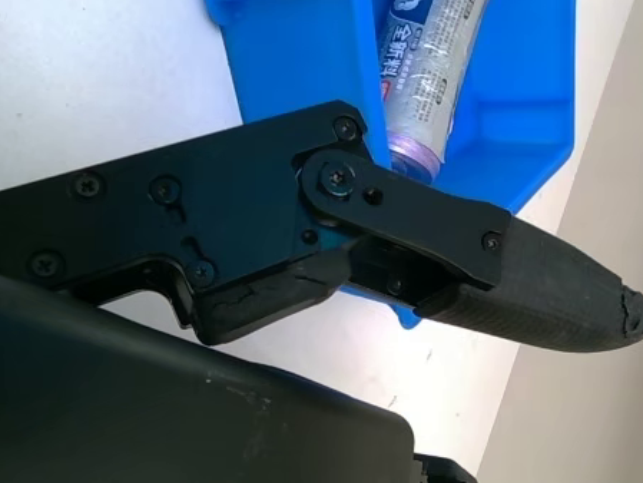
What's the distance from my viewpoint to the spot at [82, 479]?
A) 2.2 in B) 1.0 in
A)
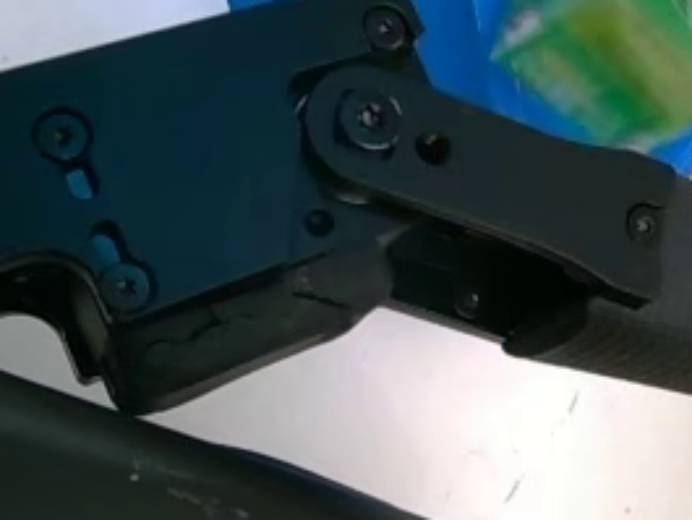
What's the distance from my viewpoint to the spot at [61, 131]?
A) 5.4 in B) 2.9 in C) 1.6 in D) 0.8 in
B)
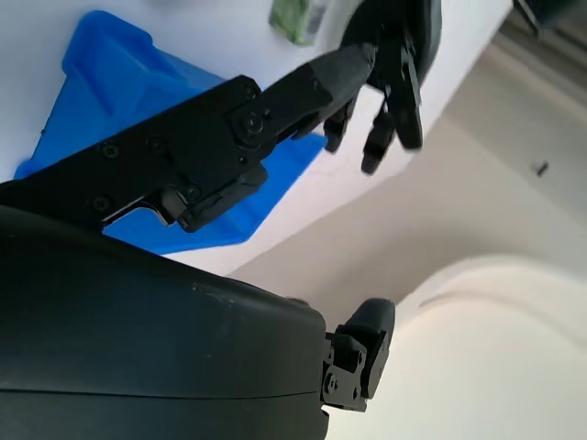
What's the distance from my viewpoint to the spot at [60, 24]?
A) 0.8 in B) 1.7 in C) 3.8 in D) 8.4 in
D)
